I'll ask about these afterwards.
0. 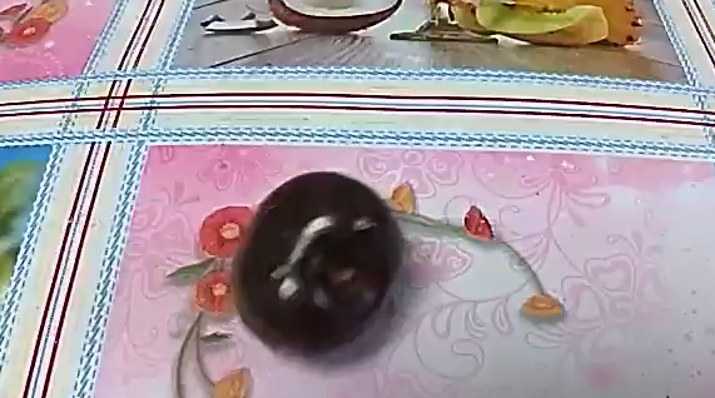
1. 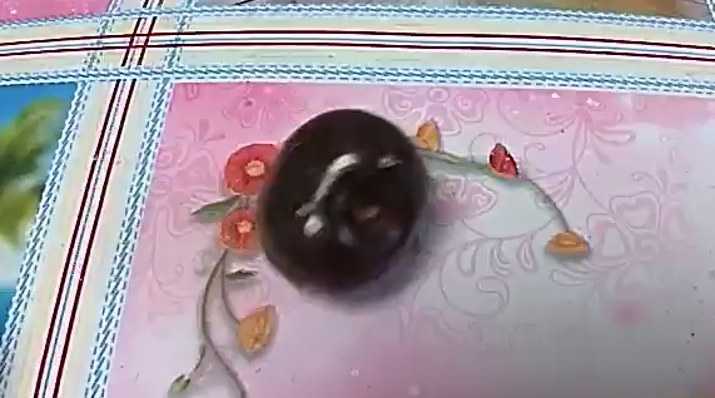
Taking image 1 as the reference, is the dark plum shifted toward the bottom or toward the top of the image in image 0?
toward the bottom
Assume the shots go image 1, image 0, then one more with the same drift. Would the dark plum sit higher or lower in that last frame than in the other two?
lower
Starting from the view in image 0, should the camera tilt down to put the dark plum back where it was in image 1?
yes
